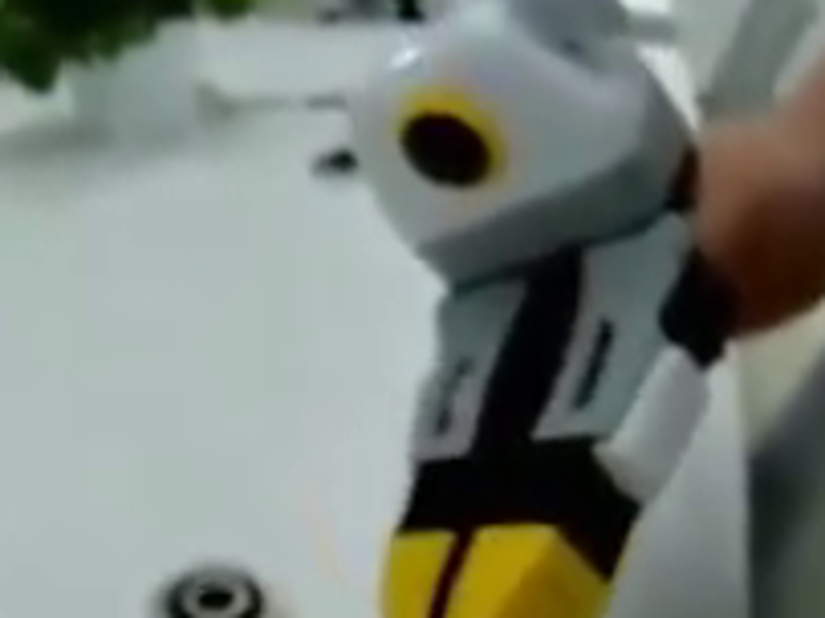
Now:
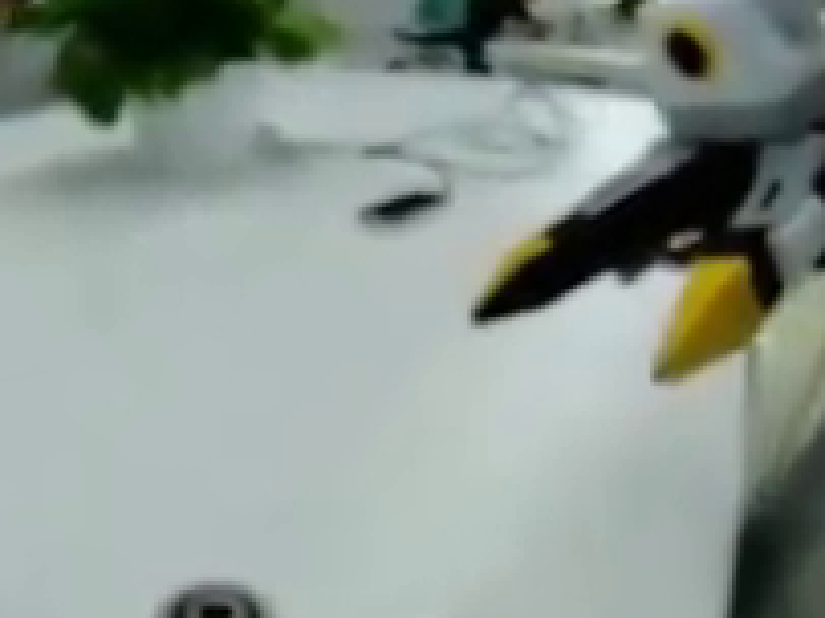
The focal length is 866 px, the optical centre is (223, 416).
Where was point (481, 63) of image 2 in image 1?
[415, 10]
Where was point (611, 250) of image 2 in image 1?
moved
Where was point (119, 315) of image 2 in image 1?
[74, 289]
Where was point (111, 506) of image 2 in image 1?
[86, 493]
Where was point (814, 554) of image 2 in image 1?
out of view
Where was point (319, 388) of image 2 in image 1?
[291, 350]
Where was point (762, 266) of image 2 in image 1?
moved
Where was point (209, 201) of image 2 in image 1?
[155, 166]
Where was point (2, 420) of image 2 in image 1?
out of view
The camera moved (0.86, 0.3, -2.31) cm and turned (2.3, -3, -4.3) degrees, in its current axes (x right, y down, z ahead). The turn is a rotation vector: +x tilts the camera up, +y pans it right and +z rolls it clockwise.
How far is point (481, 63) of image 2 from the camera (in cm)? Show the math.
Same point in image 1: (415, 10)
Lens distortion: too large to triangulate
Depth by eye ≈ 206.6 cm
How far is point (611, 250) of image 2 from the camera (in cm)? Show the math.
Same point in image 1: it moved, so can't triangulate
Depth by eye ≈ 31.6 cm
